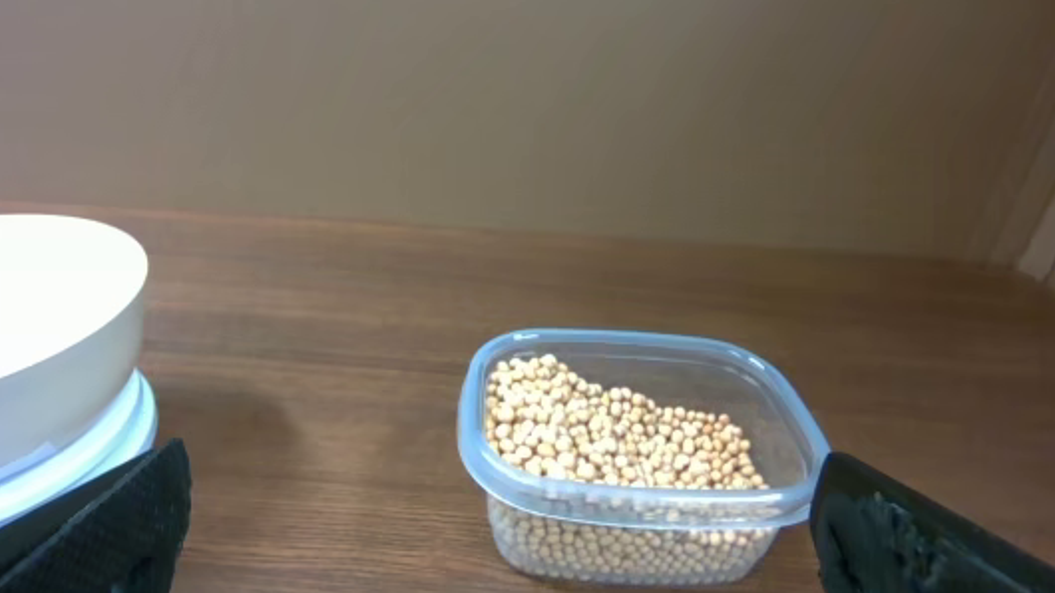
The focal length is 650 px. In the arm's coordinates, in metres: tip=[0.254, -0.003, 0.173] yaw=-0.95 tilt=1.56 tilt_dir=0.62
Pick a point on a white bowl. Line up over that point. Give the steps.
White bowl: at (6, 293)
Going straight down, the gripper lands: below the image
Error right in the image ≈ -0.263 m
Error up in the image ≈ 0.229 m
Image right, in the arm's axes = (cos(yaw), sin(yaw)) = (cos(-0.95), sin(-0.95)) = (0.582, -0.813)
Image up, in the arm's axes = (-sin(yaw), cos(yaw)) = (0.813, 0.582)
Move = error right · image right + error up · image up = -0.263 · (0.582, -0.813) + 0.229 · (0.813, 0.582) = (0.033, 0.347) m
Target = tip + move = (0.254, -0.003) + (0.033, 0.347) = (0.287, 0.344) m
Distance to move = √(0.033² + 0.347²) = 0.349 m
Lined up before moving (within 0.02 m)? 0.349 ≥ 0.02, so no
